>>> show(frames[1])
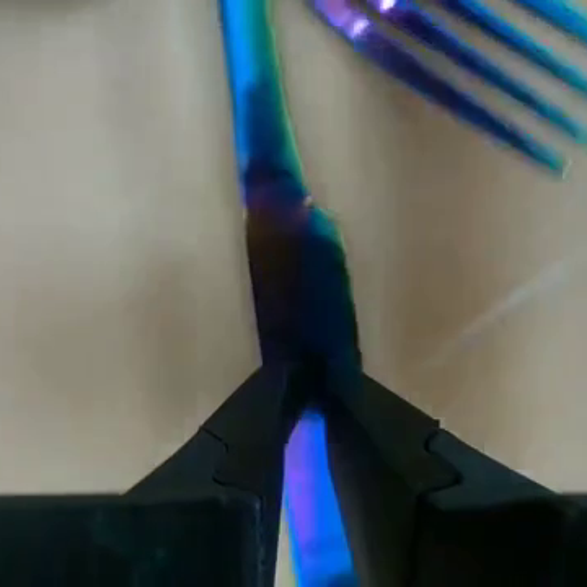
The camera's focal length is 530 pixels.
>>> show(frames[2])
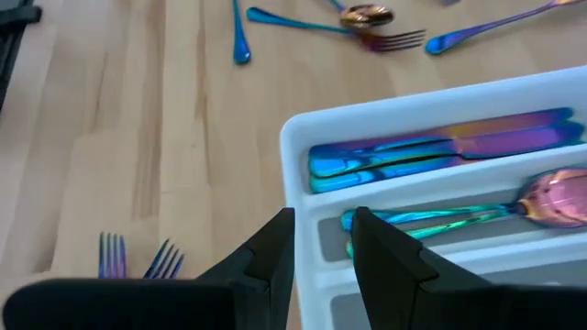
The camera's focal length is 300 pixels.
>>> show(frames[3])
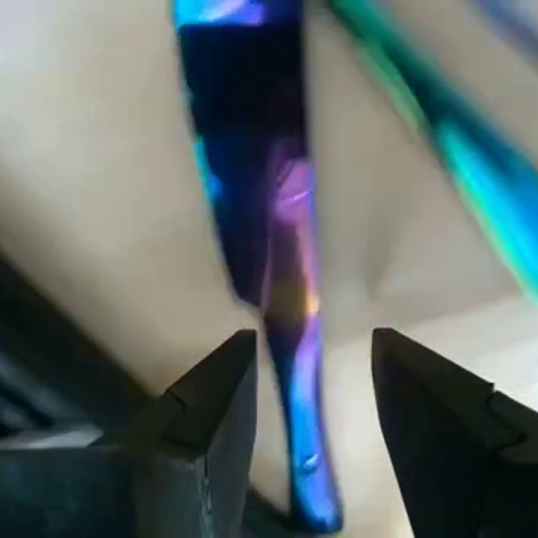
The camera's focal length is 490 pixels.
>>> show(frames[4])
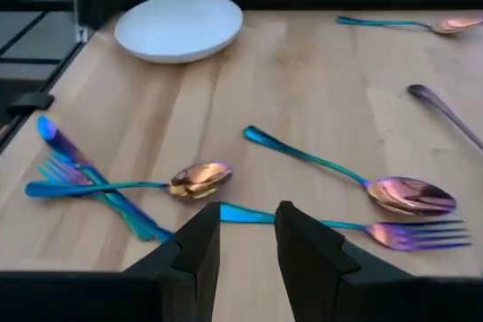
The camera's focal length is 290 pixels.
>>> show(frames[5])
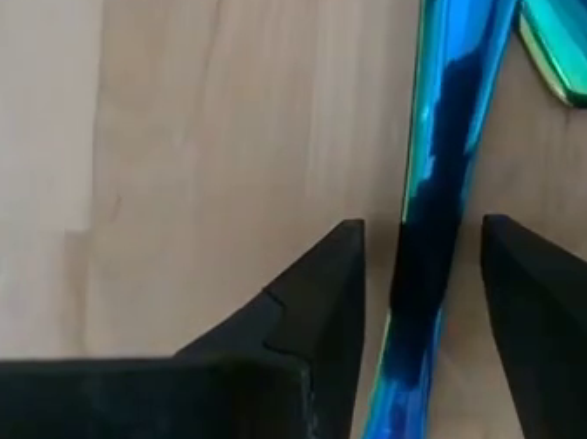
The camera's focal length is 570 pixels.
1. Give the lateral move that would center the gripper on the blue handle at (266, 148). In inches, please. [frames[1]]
0.3 inches to the left
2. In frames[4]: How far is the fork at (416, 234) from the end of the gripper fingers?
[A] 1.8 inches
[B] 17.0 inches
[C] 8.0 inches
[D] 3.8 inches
[C]
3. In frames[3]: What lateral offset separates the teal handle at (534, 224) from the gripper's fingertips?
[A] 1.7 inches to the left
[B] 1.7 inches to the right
[B]
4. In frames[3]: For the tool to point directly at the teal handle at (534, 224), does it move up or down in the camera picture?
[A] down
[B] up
[B]
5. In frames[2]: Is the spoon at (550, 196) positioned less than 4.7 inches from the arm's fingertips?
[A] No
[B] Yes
[A]
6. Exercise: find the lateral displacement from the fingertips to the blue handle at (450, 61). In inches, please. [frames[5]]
0.1 inches to the right
